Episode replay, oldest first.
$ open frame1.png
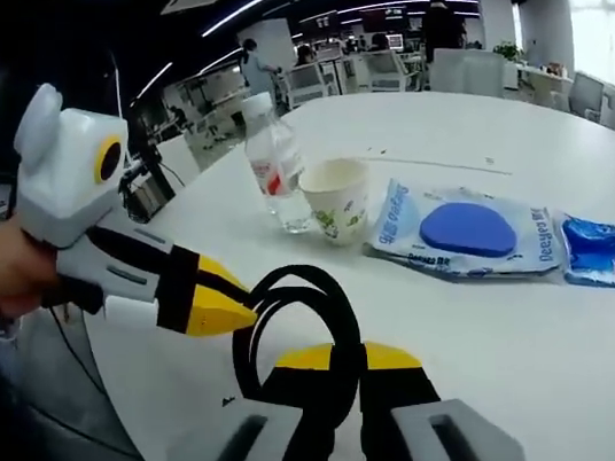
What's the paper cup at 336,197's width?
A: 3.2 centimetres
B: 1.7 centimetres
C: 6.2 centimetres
C: 6.2 centimetres
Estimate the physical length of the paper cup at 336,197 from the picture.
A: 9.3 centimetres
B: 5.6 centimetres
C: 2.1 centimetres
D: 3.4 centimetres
A: 9.3 centimetres
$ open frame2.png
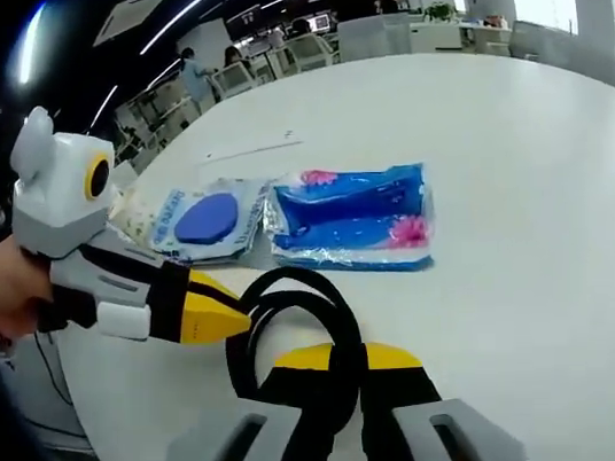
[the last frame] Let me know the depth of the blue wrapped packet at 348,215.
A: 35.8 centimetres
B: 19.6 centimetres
B: 19.6 centimetres
